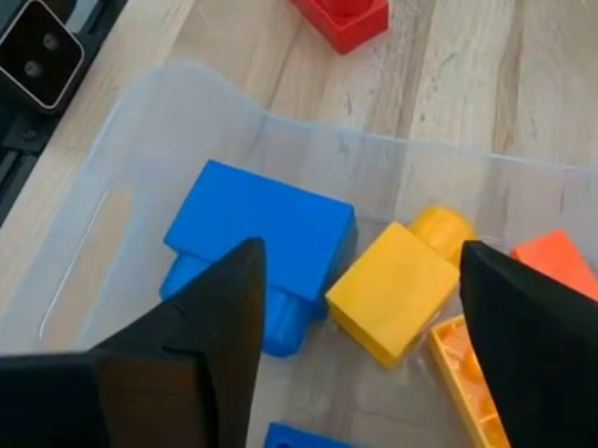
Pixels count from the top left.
**Numbering the items starting from the image's right edge, which gets number 1, the blue block at (260, 211) or the yellow block at (403, 286)?
(a) the yellow block
(b) the blue block**
(a) the yellow block

**If the yellow block at (403, 286) shifted slightly left in the frame, would the horizontal distance between the yellow block at (403, 286) and the blue block at (260, 211) shrink?
(a) no
(b) yes**
(b) yes

**Taking image rows numbered from the top, is the row of the yellow block at (403, 286) minus the row of the blue block at (260, 211) negative or positive?
(a) negative
(b) positive**
(b) positive

